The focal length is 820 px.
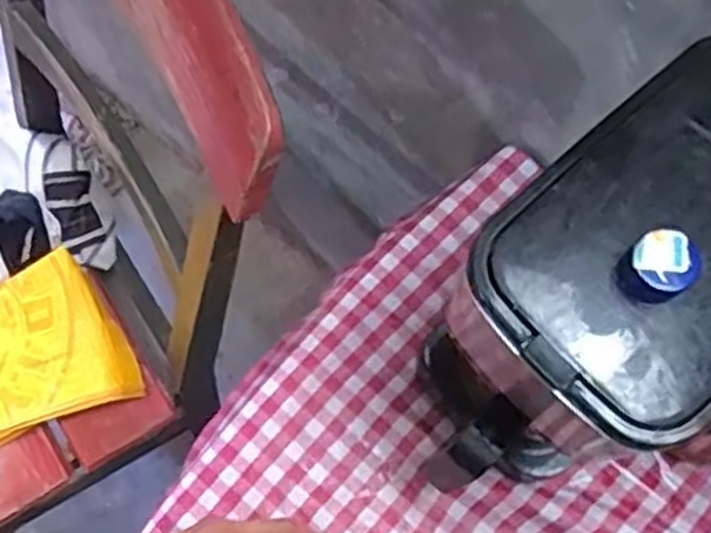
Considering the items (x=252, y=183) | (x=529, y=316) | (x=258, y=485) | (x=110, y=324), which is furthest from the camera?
(x=110, y=324)

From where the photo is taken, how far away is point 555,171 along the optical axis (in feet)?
1.333

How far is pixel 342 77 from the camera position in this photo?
0.820 meters

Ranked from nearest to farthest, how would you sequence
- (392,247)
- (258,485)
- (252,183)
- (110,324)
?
(252,183) < (258,485) < (392,247) < (110,324)

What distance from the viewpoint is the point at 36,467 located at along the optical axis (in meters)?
0.820

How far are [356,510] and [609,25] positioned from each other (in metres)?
0.365

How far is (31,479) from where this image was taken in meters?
0.818

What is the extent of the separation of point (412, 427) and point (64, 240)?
0.487 m

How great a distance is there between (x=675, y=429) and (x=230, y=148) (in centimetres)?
30.1

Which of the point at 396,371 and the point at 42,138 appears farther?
the point at 42,138

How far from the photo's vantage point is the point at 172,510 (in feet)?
1.908

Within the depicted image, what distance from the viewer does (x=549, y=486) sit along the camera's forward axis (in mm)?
592

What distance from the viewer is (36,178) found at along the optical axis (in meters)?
0.886

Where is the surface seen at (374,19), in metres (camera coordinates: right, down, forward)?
(0.015, -0.204, 0.703)

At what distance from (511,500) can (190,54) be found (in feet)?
1.225

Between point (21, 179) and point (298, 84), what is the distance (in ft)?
1.062

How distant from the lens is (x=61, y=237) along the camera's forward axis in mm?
892

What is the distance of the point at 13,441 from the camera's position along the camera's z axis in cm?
82.4

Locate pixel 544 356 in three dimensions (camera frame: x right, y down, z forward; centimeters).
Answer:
(8.6, 4.1, 37.8)

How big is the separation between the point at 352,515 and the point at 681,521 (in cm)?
23.5

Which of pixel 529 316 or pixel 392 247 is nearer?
pixel 529 316

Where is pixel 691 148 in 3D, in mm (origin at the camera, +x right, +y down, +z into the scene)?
(158, -55, 405)

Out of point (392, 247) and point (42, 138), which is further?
point (42, 138)
